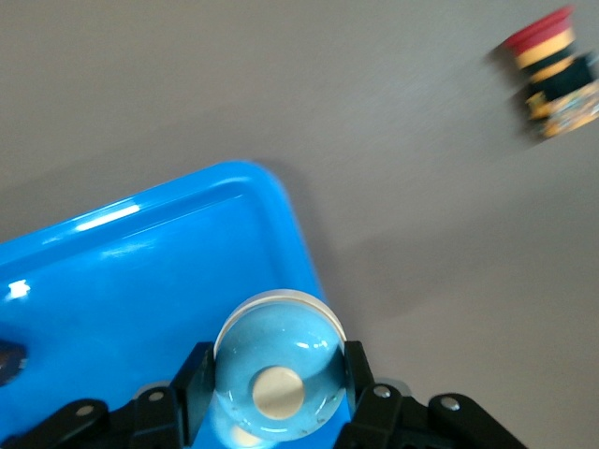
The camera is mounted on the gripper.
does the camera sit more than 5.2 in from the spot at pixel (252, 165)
yes
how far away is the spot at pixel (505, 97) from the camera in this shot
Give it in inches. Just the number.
10.5
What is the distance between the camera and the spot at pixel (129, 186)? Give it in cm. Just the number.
27.7
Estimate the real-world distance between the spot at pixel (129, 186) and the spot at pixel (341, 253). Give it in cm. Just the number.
17.1
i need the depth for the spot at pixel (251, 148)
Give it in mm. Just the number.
274
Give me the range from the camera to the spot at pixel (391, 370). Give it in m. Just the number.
0.290
